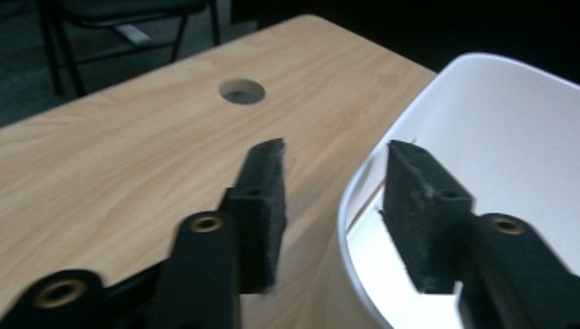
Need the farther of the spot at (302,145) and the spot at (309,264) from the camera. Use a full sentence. In this photo, of the spot at (302,145) and the spot at (309,264), the more distant one is the spot at (302,145).
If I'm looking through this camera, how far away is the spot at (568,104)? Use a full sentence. Relative to the camera, the spot at (568,104) sits at a depth of 7.1 in.
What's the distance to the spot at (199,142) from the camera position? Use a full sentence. The picture puts the spot at (199,142) at a depth of 12.3 in.
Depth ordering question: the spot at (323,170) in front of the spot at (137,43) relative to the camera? yes
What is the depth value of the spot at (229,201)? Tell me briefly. The spot at (229,201) sits 3.0 in from the camera.
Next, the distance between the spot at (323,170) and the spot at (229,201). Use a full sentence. The spot at (323,170) and the spot at (229,201) are 9.3 in apart.
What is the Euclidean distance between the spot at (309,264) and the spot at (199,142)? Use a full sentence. From the spot at (309,264) to the spot at (199,142) it is 5.8 in.
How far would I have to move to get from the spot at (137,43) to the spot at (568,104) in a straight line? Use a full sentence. distance from the spot at (137,43) to the spot at (568,104) is roughly 60.2 in
